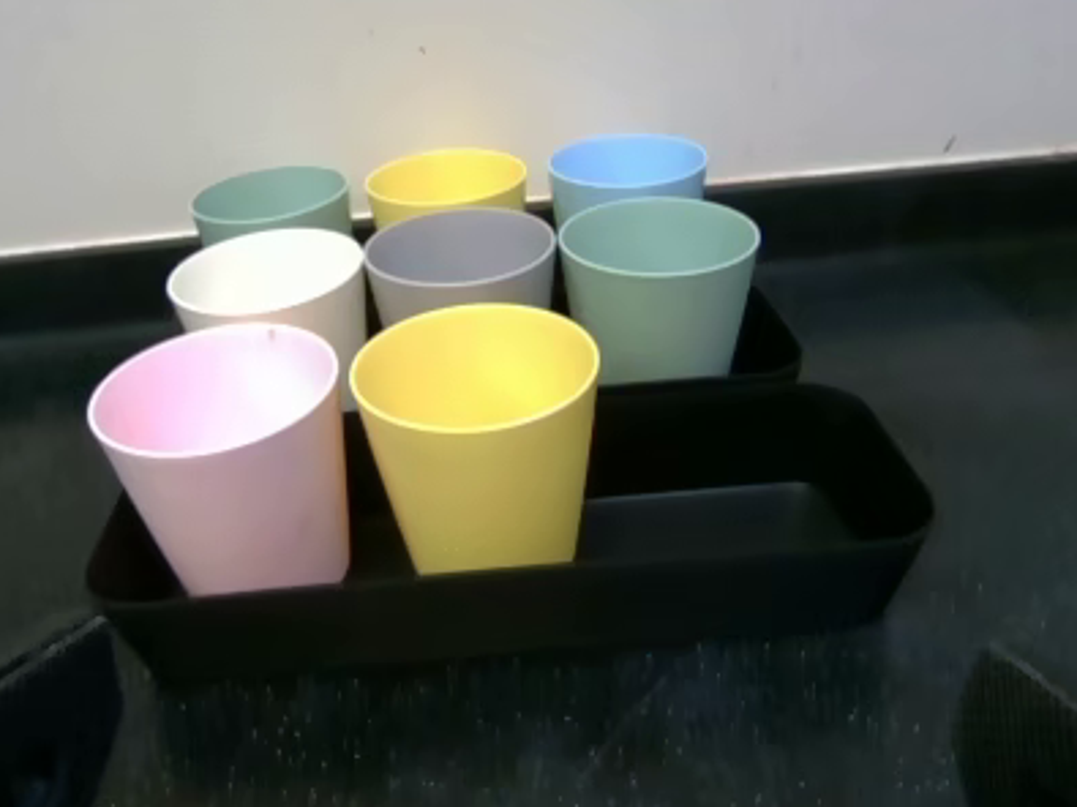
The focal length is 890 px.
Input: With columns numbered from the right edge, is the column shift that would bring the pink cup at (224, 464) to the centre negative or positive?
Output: Negative
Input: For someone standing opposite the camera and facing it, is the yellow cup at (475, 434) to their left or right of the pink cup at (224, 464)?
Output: Left
